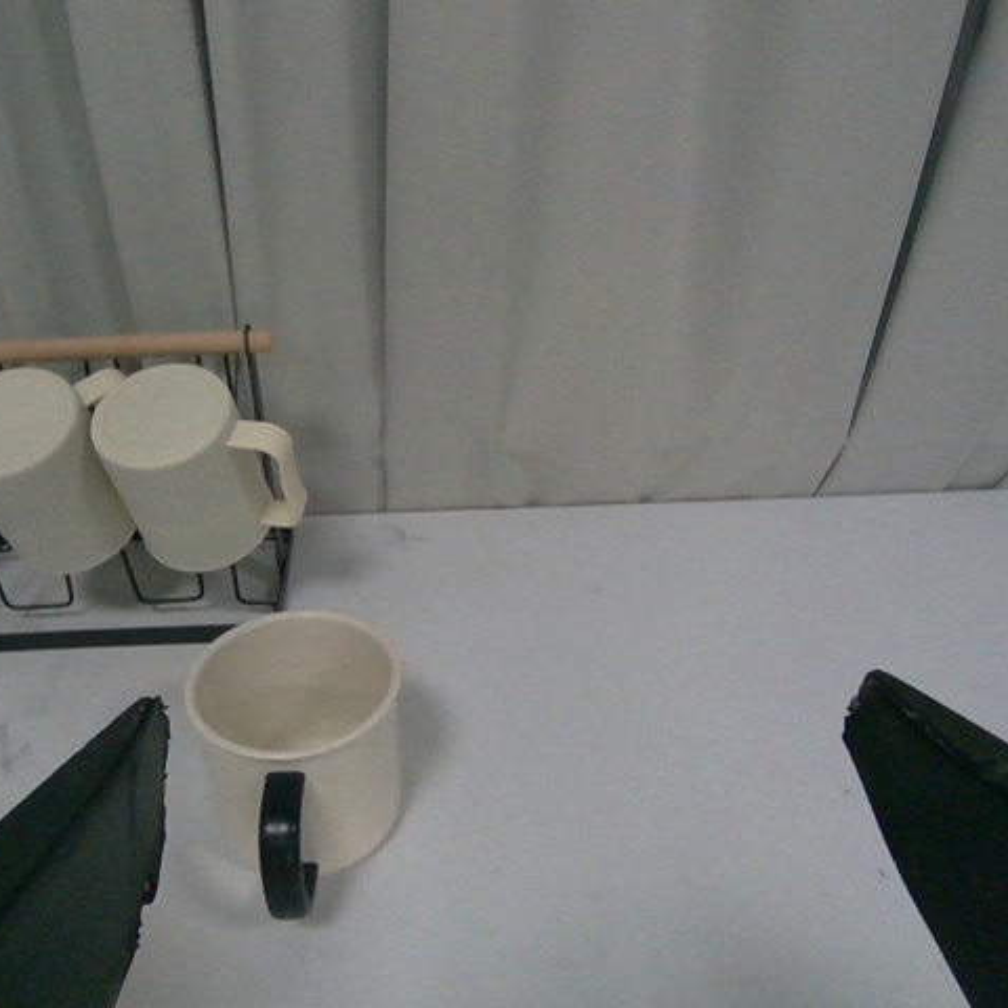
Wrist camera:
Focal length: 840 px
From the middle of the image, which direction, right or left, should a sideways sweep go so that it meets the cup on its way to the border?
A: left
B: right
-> A
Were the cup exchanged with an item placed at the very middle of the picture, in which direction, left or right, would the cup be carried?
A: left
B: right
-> B
